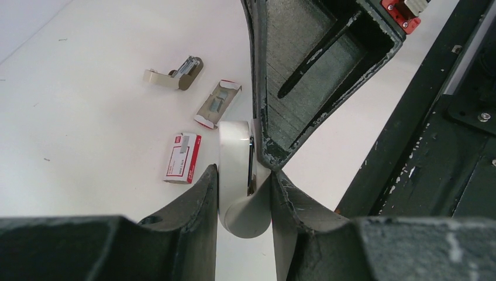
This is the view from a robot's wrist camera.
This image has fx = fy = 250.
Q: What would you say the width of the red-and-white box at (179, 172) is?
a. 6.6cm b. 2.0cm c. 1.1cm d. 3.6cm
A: d.
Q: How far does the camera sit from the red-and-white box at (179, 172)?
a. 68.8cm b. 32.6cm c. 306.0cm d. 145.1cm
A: b.
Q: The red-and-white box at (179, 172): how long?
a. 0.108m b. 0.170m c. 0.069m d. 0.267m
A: c.
